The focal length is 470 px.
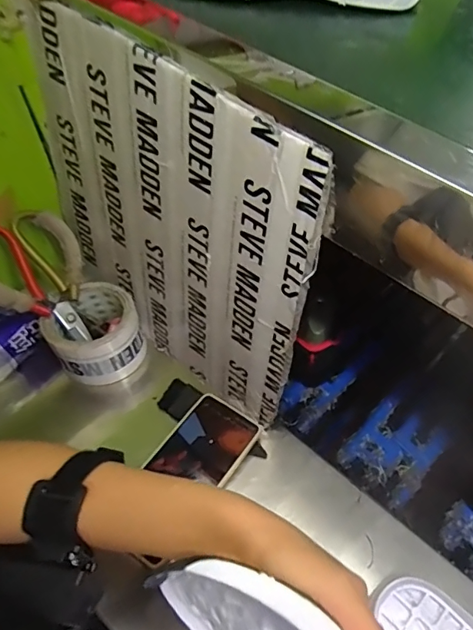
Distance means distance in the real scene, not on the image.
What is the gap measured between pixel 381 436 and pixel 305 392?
11.1cm

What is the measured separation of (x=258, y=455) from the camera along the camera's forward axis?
1.662 ft

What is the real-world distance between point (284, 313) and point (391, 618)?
287 millimetres

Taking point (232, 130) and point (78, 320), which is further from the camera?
point (78, 320)

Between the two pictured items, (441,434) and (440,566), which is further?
(441,434)

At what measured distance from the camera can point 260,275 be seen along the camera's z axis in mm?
399

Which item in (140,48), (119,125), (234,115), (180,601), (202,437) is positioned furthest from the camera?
(202,437)

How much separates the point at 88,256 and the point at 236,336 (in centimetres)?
25.2

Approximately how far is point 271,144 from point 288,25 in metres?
0.178

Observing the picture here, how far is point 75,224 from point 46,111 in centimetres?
12.9

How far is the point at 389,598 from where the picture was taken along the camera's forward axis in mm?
401

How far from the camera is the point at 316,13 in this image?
0.429 meters

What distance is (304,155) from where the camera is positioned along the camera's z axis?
0.308m

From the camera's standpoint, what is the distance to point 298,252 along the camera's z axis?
0.355 meters

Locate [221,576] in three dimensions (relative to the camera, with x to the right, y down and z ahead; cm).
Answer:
(-0.6, 14.5, 25.8)

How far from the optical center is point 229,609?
0.279 metres

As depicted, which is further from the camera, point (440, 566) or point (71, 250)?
point (71, 250)

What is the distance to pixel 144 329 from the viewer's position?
60.8cm

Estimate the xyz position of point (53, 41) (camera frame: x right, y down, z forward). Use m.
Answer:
(-0.156, -0.242, 0.461)

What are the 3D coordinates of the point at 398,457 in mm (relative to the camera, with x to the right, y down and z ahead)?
(195, 171, 530)

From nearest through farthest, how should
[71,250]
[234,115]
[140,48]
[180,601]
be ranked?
1. [180,601]
2. [234,115]
3. [140,48]
4. [71,250]

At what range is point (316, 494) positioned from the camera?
18.90 inches

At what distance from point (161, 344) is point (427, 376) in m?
0.340
